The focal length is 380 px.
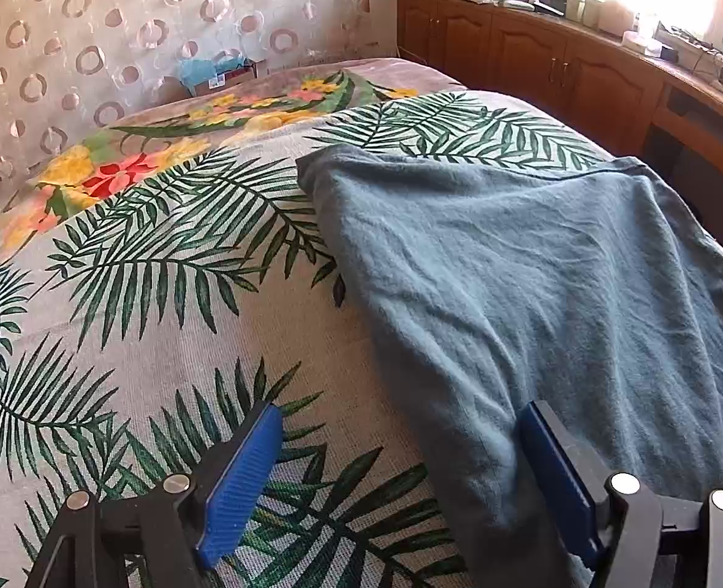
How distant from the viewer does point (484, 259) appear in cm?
14.1

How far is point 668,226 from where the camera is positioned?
0.501ft

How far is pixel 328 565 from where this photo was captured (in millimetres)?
88

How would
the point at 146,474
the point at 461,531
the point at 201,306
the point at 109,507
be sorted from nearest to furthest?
1. the point at 109,507
2. the point at 461,531
3. the point at 146,474
4. the point at 201,306

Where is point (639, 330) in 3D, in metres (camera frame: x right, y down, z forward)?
(0.109, 0.013, 0.120)

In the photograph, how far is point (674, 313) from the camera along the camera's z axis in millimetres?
122

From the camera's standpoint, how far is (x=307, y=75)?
42.76 inches

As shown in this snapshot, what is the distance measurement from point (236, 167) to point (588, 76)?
124.2 cm

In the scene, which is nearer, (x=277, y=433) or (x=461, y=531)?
(x=461, y=531)

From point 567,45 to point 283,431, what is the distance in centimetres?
139.2

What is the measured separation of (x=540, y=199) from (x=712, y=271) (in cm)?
10.8

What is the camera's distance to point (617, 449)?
90 millimetres

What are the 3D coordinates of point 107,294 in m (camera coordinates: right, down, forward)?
(-0.130, -0.002, 0.162)

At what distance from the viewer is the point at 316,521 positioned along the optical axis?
3.84 inches

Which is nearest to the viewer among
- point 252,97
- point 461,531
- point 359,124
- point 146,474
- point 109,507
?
point 109,507

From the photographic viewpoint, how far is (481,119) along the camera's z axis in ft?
0.842

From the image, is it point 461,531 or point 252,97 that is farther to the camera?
point 252,97

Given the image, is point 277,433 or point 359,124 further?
point 359,124

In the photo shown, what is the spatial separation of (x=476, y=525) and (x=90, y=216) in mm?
281

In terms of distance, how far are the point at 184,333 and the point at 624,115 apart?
128.3 cm

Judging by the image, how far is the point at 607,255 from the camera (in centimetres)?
14.2

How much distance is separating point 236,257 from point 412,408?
0.364ft

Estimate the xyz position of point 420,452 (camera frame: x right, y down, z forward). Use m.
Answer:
(0.018, 0.049, 0.110)
